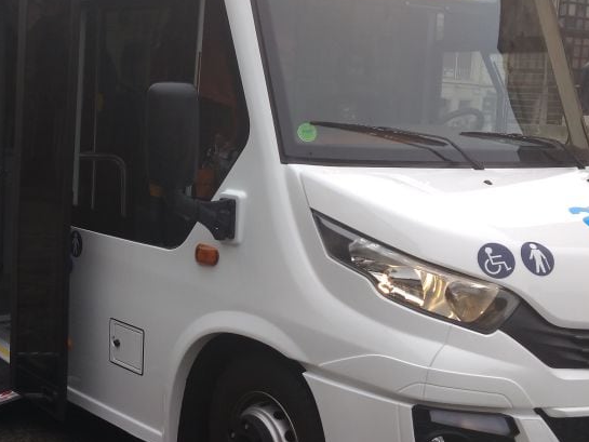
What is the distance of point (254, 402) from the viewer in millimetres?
3885

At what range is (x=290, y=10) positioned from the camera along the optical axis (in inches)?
152

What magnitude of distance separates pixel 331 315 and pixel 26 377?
2.11 m

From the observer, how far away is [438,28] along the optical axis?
4.30 meters

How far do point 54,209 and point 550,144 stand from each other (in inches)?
87.1

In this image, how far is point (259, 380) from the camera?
3819 mm

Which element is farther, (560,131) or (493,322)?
(560,131)

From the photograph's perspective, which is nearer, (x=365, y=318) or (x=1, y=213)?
(x=365, y=318)

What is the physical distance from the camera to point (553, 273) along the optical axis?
341 centimetres

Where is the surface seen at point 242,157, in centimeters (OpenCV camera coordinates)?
(-19, -24, 380)

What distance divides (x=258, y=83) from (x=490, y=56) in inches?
49.3

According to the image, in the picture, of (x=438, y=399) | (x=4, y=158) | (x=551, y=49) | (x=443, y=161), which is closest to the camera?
(x=438, y=399)

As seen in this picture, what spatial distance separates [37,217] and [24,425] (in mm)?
1249

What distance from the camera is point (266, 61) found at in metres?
3.76

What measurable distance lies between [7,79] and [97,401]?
1781mm

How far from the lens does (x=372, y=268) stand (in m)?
3.43

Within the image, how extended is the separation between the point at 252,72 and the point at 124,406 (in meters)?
1.65

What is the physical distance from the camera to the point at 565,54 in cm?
491

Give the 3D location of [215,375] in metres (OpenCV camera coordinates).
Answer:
(-0.32, 0.63, 4.19)

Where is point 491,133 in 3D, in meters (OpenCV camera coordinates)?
(0.81, -0.36, 4.31)

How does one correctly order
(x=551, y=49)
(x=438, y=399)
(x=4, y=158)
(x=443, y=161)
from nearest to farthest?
(x=438, y=399)
(x=443, y=161)
(x=551, y=49)
(x=4, y=158)

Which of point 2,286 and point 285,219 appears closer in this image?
point 285,219

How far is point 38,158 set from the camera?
4698 millimetres
